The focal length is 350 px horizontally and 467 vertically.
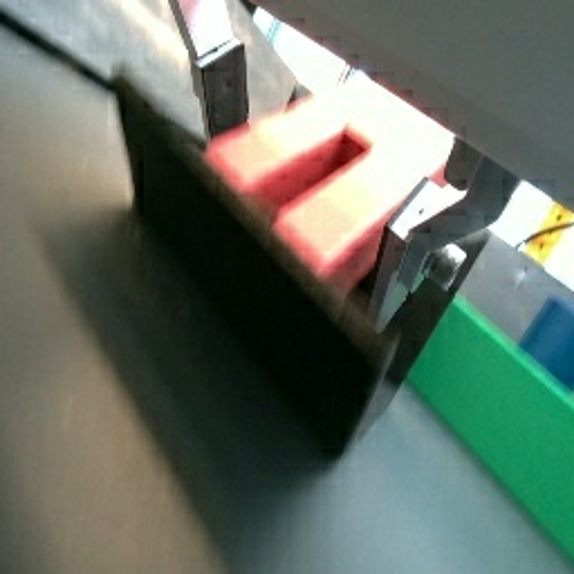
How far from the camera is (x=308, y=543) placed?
7.8 cm

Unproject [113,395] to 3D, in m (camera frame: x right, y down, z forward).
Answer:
(-0.036, 0.017, 0.075)

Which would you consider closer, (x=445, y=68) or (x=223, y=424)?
(x=445, y=68)

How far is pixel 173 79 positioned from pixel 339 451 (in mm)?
345

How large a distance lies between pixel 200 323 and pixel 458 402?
0.529 feet

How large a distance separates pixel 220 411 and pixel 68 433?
0.124 ft

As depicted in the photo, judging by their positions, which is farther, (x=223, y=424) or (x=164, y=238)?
(x=164, y=238)

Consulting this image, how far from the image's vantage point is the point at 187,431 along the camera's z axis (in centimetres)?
8.0

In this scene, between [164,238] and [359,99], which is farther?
[359,99]

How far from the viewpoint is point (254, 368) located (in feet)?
0.388

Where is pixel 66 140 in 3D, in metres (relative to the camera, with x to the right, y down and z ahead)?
(-0.099, -0.051, 0.161)

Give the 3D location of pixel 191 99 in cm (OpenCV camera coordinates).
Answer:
(-9.6, -15.3, 37.8)

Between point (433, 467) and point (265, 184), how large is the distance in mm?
117

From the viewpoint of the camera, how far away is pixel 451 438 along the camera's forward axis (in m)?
0.197

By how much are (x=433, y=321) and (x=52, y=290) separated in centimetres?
14.8

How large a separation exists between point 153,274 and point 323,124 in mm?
89

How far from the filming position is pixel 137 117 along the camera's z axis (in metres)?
0.118

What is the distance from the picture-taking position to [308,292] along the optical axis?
3.38 inches

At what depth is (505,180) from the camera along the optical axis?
0.264 feet

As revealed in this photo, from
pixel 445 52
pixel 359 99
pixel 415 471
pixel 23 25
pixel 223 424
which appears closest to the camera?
pixel 445 52

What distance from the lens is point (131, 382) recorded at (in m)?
0.080

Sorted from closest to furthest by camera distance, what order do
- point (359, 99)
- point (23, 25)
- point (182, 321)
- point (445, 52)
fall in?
point (445, 52) → point (182, 321) → point (359, 99) → point (23, 25)

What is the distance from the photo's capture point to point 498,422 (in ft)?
0.628
